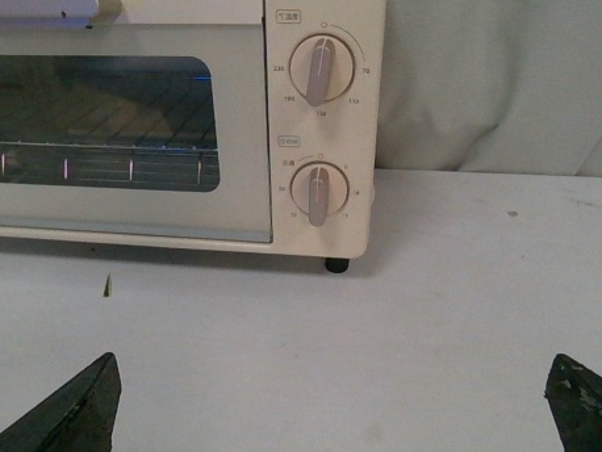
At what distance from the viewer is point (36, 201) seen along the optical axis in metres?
0.368

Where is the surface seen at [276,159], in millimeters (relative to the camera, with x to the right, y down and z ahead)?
(-15, -41, 327)

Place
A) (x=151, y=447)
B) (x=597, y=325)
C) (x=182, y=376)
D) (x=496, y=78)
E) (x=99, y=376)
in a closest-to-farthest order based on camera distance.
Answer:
(x=99, y=376)
(x=151, y=447)
(x=182, y=376)
(x=597, y=325)
(x=496, y=78)

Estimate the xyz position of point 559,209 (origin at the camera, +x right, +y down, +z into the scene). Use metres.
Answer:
(0.237, -0.015, 0.490)

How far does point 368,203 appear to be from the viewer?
33.8cm

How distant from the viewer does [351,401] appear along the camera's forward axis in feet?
0.945

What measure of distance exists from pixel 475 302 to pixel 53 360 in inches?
11.04

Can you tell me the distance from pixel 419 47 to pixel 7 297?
0.404m

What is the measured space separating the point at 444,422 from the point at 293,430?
81mm

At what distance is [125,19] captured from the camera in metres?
0.293

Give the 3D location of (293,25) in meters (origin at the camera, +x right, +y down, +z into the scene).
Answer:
(-0.004, -0.108, 0.287)

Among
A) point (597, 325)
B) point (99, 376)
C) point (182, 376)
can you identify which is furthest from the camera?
point (597, 325)

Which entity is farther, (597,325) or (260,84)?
(597,325)

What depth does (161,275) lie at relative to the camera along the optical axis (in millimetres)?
387

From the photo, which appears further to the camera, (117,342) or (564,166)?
(564,166)

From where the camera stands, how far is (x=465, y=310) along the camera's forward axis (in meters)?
0.360

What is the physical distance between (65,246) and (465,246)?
0.328m

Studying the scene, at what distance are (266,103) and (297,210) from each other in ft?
0.237

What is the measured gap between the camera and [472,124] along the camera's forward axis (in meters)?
0.524

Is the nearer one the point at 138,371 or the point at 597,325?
the point at 138,371

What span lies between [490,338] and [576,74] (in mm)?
287

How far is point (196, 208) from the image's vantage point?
354 millimetres

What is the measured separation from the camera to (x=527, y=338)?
13.26 inches
